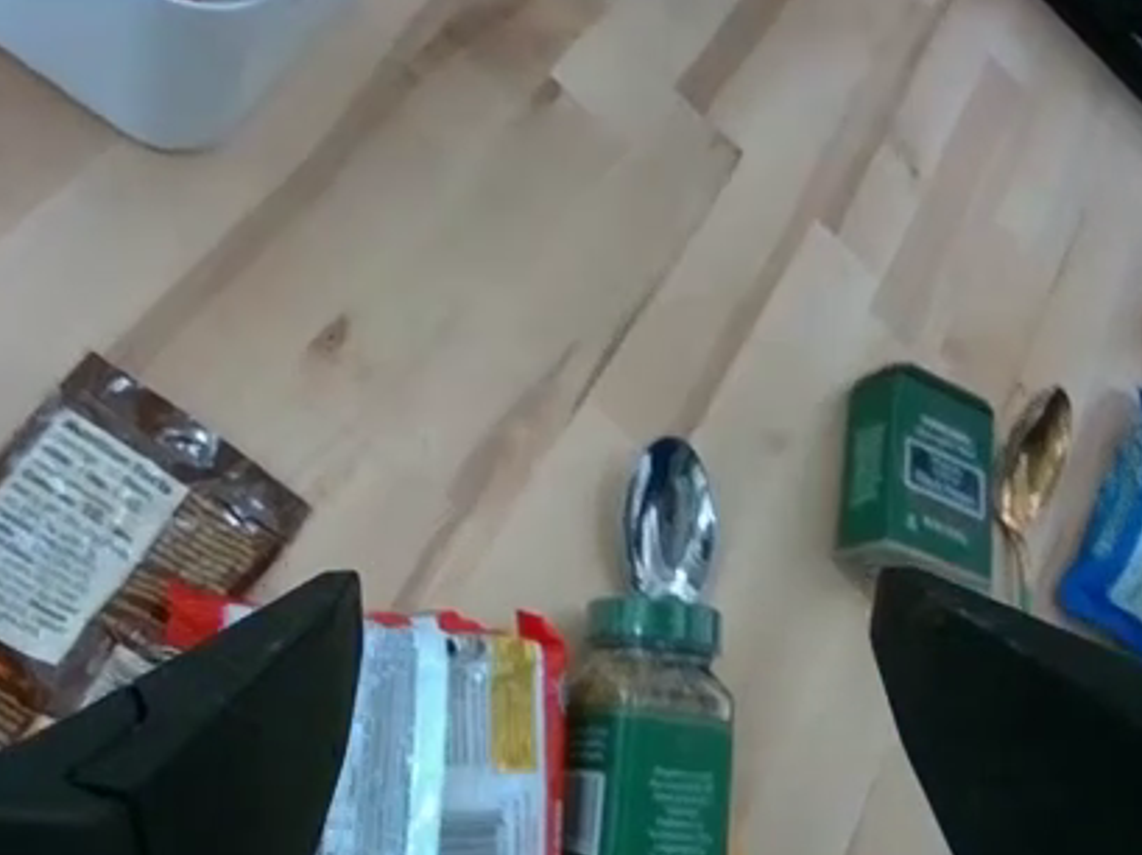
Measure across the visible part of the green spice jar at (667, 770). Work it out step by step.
Actual size ≈ 4.9 cm
Edge pixels: (569, 767), (731, 772)
Apparent size = √((731 - 569)² + (772 - 767)²) = 162 px
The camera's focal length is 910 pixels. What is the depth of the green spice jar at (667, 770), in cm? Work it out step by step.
Distance = focal length × actual size / apparent size = 910 × 4.9 / 162 = 27.5 cm
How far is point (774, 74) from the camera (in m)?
0.431
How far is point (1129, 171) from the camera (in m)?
0.539
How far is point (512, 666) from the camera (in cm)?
26.4
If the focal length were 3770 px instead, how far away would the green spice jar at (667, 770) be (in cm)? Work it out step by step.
Distance = focal length × actual size / apparent size = 3770 × 4.9 / 162 = 114.0 cm
